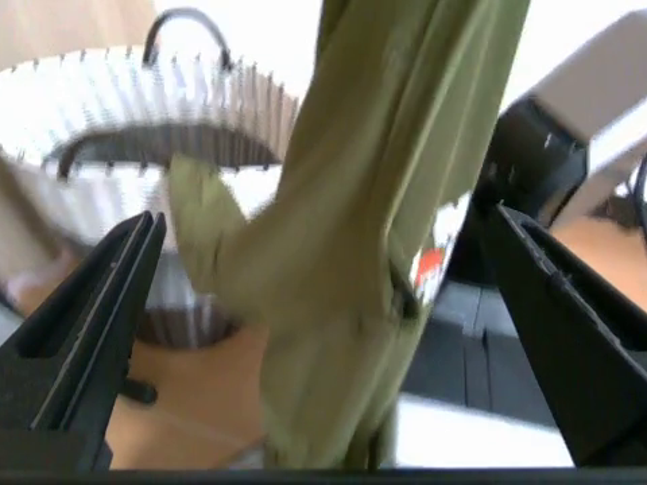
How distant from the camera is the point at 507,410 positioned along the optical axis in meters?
0.34

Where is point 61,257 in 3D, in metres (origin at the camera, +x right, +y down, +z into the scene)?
(-0.601, 0.035, 0.961)

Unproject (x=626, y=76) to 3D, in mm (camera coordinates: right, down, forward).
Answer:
(198, -110, 303)

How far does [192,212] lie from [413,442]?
1.116 ft

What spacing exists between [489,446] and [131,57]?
0.80m

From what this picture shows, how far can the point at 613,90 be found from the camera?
12.00 inches

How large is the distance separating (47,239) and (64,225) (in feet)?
1.21

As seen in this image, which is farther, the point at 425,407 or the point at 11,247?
the point at 11,247

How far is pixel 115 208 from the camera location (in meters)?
0.57

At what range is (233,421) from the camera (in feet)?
2.63

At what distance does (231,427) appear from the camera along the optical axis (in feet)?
2.61

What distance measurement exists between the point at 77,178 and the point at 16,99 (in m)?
0.30

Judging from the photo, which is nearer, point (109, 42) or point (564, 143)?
point (564, 143)

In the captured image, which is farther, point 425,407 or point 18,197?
point 18,197

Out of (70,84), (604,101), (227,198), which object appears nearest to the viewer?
(604,101)

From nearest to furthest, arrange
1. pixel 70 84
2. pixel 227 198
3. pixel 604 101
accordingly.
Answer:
pixel 604 101 < pixel 227 198 < pixel 70 84

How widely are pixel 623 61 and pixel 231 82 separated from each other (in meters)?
0.60

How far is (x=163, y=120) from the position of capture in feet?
2.82

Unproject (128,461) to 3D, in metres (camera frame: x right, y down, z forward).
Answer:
(-0.335, 0.377, 0.727)

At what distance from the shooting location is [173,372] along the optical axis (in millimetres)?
844

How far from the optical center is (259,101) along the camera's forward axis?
74.1 cm

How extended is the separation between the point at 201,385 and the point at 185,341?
9.1cm

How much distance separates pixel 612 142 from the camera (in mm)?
311
